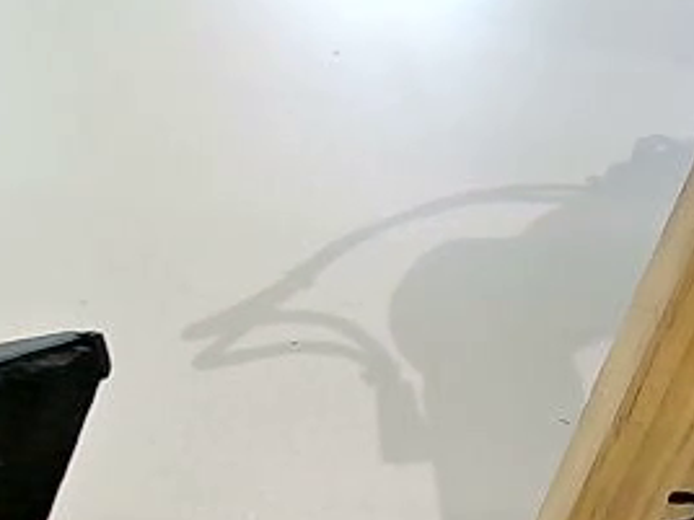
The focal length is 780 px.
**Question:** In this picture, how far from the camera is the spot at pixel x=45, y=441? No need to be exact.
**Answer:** 93 millimetres.

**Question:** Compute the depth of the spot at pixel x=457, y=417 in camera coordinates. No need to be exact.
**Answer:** 232 millimetres.

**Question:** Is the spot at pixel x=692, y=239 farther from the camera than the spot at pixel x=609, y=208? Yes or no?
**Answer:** No.

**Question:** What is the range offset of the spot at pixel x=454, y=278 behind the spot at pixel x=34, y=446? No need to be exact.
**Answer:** 180 millimetres.

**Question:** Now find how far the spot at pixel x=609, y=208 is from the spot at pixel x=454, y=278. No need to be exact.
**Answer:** 78 millimetres.

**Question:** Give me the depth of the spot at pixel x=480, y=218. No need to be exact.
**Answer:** 293 millimetres.

